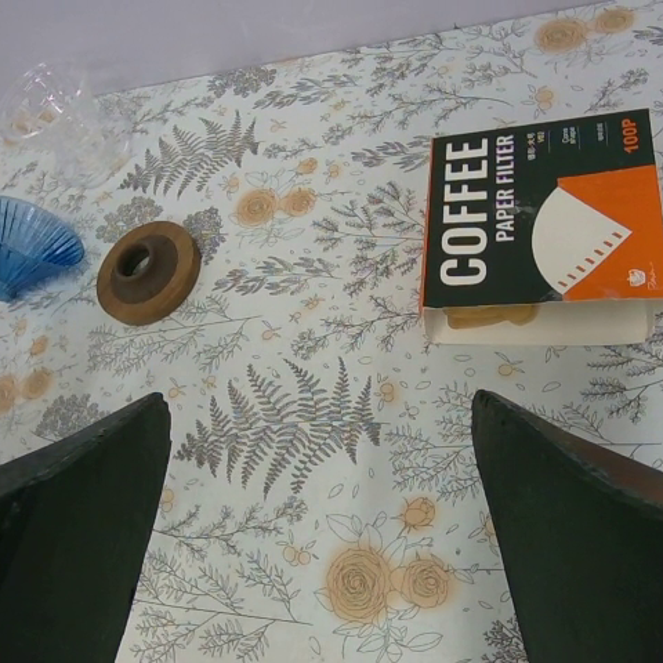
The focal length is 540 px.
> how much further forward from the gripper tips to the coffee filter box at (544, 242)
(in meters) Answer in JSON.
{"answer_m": 0.165}
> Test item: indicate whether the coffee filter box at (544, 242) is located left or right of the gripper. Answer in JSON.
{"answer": "right"}
